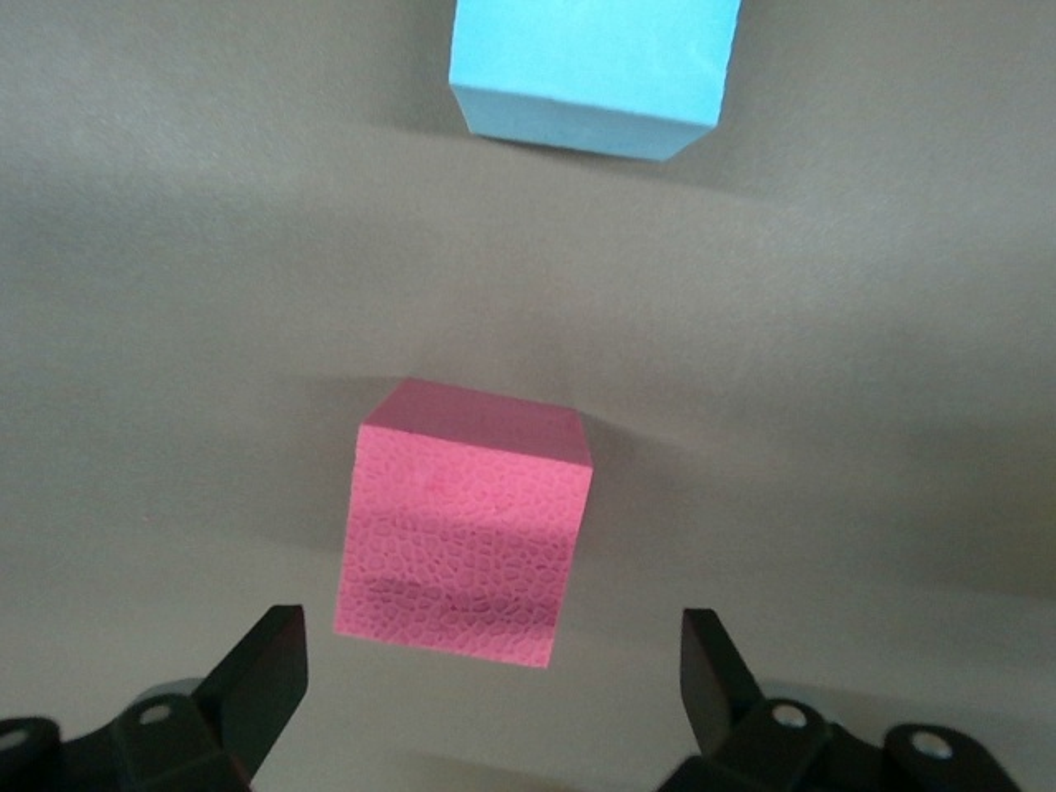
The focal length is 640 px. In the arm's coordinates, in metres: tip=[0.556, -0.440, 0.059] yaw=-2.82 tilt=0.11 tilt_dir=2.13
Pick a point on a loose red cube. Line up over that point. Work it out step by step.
Loose red cube: at (462, 528)
Where the gripper would land: (493, 632)
Offset right in the picture ~ -0.008 m
Offset up in the picture ~ 0.031 m
Picture right, in the arm's axes = (cos(yaw), sin(yaw)) = (cos(-2.82), sin(-2.82)) = (-0.949, -0.316)
Picture up, in the arm's axes = (-sin(yaw), cos(yaw)) = (0.316, -0.949)
Move = offset right * picture right + offset up * picture up = -0.008 * (-0.949, -0.316) + 0.031 * (0.316, -0.949) = (0.017, -0.027) m
New position = tip + move = (0.556, -0.440) + (0.017, -0.027) = (0.573, -0.467) m
Length of the move = sqrt(0.017**2 + (-0.027)**2) = 0.032 m
Lined up already (within 0.02 m)? 0.032 >= 0.02, so no
